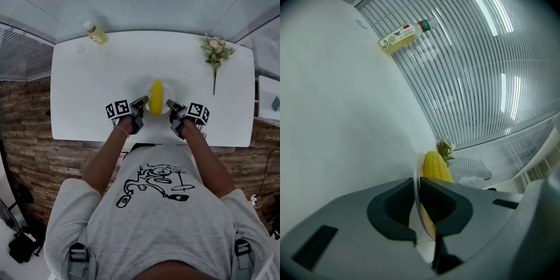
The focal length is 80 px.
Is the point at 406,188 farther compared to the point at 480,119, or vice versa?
the point at 480,119

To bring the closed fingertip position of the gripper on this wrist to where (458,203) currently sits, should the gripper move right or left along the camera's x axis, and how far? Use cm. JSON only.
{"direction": "right", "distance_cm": 2.4}

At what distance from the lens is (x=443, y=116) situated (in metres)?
0.46

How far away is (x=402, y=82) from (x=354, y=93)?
0.754 feet

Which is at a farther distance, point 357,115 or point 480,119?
point 480,119

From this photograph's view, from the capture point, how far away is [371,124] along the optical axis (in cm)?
10.7

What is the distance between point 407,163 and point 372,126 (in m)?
0.10

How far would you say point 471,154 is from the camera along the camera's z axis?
0.68 meters

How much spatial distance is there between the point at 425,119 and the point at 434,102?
0.339ft

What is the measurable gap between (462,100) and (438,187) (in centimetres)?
44.9

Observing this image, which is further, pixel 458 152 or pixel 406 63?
pixel 458 152

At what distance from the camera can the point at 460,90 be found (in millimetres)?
347

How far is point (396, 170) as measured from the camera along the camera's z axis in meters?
0.13

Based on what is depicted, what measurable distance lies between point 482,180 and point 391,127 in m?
1.78

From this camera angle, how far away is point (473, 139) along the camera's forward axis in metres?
0.58

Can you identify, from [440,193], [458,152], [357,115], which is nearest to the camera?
[440,193]

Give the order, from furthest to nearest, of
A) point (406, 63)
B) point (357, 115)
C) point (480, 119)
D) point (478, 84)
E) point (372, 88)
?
1. point (480, 119)
2. point (478, 84)
3. point (406, 63)
4. point (372, 88)
5. point (357, 115)

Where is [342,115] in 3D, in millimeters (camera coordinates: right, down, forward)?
(-87, -28, 70)

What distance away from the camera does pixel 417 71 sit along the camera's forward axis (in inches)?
11.82

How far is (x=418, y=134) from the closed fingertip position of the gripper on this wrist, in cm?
17.8

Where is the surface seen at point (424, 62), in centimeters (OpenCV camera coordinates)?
(2.2, -32.5, 27.3)

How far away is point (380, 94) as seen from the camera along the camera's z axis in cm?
14.0

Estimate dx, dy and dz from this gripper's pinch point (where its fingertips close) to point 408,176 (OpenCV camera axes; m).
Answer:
(-0.028, 0.021, 0.047)

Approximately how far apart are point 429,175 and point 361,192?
0.327 ft

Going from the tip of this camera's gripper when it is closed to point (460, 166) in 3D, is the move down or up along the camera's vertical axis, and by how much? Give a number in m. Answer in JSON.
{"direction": "down", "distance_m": 0.246}

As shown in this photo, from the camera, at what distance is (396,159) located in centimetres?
13.9

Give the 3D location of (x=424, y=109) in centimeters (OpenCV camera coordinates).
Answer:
(2.6, -17.0, 43.5)
